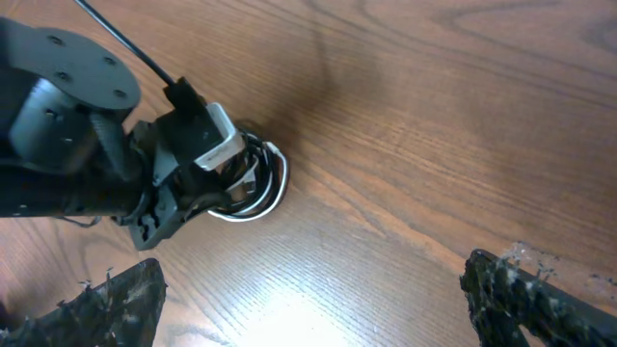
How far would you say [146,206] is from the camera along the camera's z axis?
255 millimetres

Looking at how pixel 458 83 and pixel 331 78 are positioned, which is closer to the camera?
pixel 458 83

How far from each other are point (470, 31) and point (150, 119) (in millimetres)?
436

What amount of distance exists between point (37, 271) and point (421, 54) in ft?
2.045

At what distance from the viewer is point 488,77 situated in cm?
31.3

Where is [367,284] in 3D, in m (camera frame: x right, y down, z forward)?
(0.061, 0.110, 0.305)

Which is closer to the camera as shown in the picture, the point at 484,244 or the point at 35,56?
the point at 35,56

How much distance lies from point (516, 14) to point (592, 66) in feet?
0.283

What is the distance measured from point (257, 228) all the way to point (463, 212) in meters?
0.216

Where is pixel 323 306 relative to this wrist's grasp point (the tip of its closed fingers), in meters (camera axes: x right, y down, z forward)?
(0.018, 0.101, 0.220)

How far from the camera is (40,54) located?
154mm

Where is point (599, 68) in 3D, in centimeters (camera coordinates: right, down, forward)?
(26.6, -9.3, 28.1)

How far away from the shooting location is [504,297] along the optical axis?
0.078 m

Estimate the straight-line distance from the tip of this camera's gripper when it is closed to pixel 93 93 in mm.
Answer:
154

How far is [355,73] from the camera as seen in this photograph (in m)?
0.366

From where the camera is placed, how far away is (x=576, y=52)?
0.291m

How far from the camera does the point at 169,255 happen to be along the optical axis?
396mm

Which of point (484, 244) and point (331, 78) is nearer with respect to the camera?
point (484, 244)

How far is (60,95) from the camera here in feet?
0.503

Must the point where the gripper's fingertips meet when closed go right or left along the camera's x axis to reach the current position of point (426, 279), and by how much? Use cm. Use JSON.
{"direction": "right", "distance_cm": 11.2}

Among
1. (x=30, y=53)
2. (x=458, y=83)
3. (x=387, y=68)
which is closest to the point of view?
(x=30, y=53)

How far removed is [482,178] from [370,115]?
0.129 metres

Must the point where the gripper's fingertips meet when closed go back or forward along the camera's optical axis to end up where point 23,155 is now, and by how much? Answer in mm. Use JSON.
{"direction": "forward", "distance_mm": 73}

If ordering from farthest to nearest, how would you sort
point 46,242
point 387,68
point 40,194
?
1. point 46,242
2. point 387,68
3. point 40,194

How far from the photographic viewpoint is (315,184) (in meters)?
0.350

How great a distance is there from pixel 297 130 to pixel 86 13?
545mm

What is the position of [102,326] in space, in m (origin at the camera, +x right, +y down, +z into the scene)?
(-0.046, 0.035, 0.070)
